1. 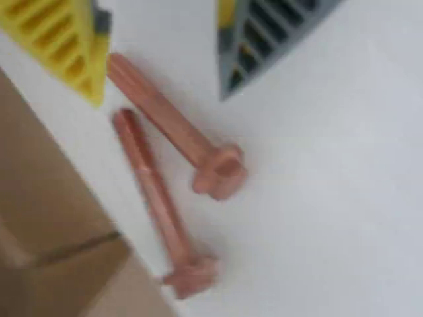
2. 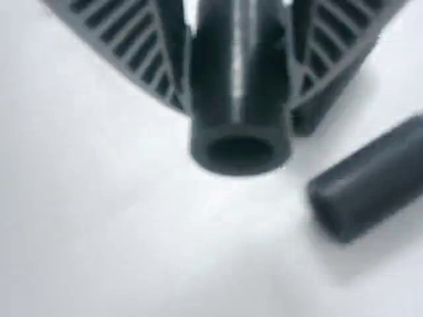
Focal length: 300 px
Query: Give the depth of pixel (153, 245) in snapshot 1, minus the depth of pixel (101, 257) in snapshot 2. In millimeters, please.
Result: -40mm.
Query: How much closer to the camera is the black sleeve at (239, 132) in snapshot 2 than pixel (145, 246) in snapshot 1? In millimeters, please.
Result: 107mm.
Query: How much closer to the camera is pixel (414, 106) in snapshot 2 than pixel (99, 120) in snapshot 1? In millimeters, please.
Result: 33mm.
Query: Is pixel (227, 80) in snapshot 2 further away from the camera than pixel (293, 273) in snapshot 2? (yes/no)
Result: No.
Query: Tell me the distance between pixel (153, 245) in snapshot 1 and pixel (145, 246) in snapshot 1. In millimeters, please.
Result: 5mm.
